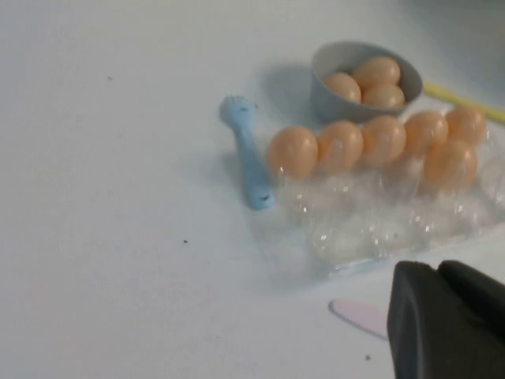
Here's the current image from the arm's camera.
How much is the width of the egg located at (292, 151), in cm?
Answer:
I'd put it at 4.6 cm.
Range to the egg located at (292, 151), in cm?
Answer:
42.1 cm.
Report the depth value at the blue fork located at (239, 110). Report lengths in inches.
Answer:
19.8 in, roughly.
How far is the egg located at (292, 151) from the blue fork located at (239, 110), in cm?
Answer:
~10.8 cm
